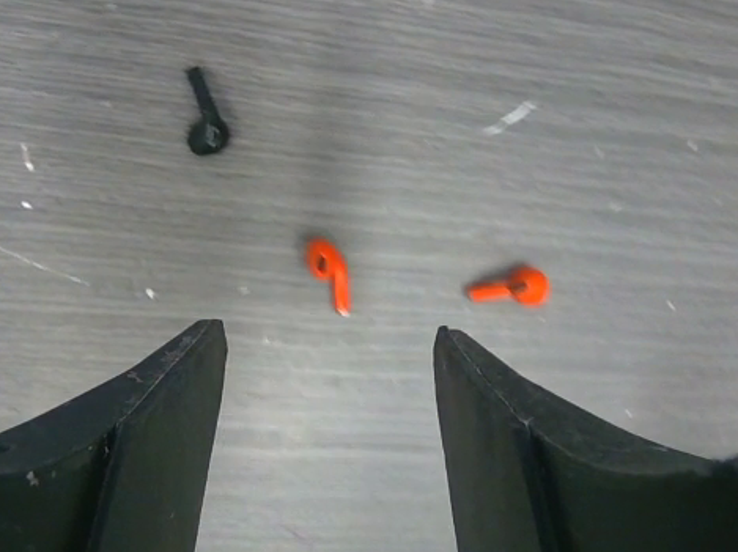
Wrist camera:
How far must I push the gripper forward so the fingertips line up with the orange earbud seen at (326,263)?
roughly 2.9 inches
